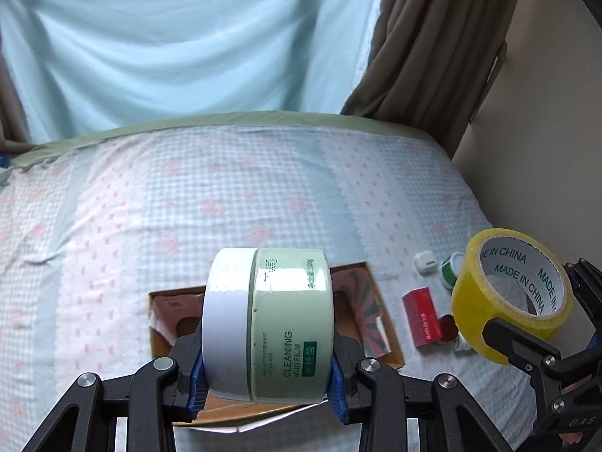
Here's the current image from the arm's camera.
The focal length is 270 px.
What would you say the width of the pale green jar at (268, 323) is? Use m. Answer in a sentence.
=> The width across the pale green jar at (268, 323) works out to 0.045 m.
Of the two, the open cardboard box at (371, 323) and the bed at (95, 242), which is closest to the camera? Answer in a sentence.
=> Comparing the open cardboard box at (371, 323) with the bed at (95, 242), the nearer to the camera is the open cardboard box.
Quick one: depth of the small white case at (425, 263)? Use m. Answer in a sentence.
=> Along the camera's viewing axis, the small white case at (425, 263) is 0.488 m out.
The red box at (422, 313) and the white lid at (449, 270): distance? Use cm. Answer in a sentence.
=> The direct distance between the red box at (422, 313) and the white lid at (449, 270) works out to 12.9 cm.
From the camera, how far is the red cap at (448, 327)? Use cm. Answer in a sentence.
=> The camera is separated from the red cap at (448, 327) by 39.8 cm.
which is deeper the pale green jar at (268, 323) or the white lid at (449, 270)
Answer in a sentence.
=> Of the pale green jar at (268, 323) and the white lid at (449, 270), the camera is farther from the white lid.
